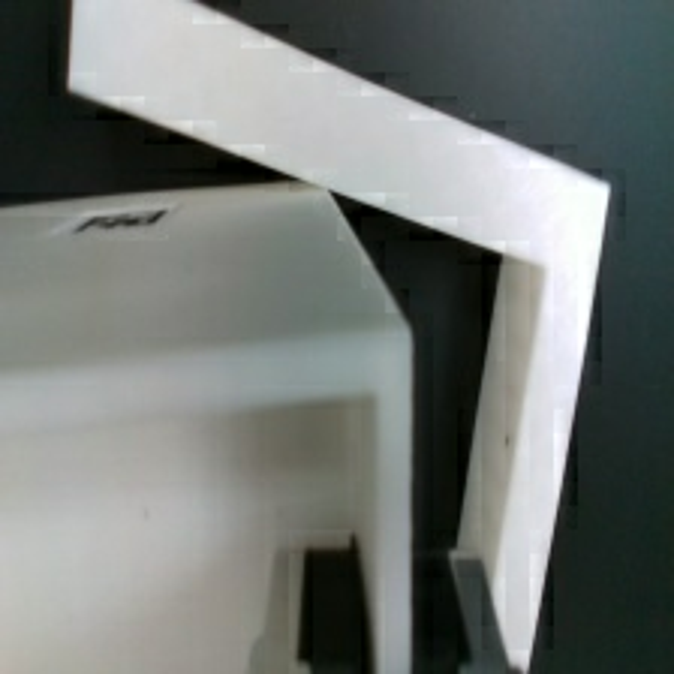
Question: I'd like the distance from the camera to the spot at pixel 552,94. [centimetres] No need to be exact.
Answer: 18 centimetres

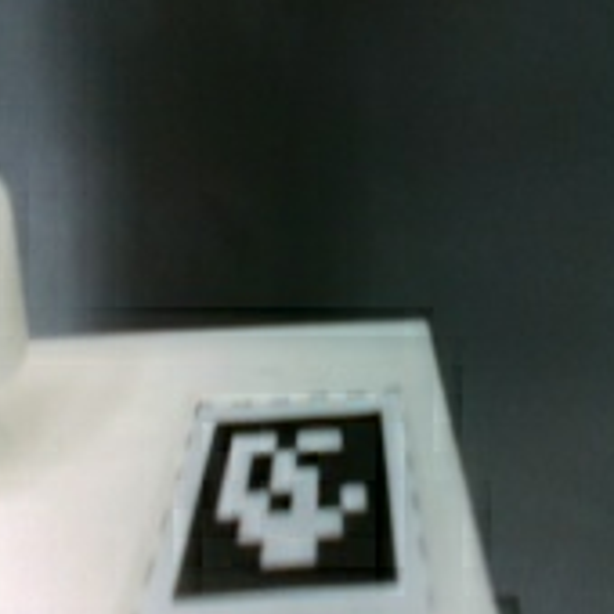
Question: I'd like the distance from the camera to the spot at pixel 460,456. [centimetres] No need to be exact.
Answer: 15 centimetres

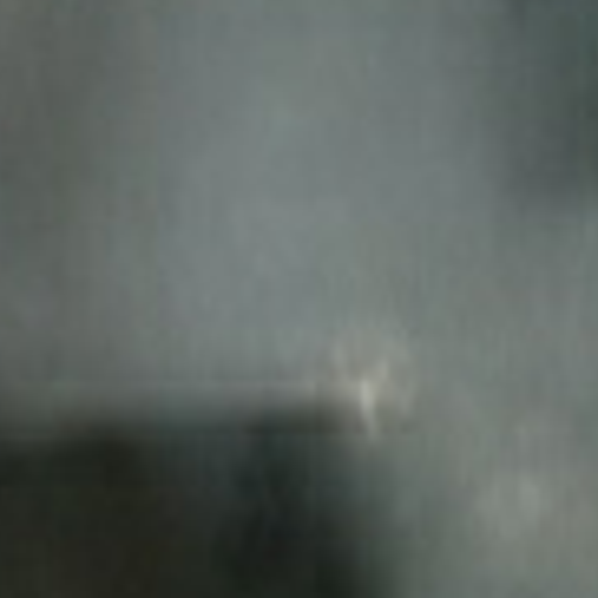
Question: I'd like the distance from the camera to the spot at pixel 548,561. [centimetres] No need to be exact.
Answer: 11 centimetres

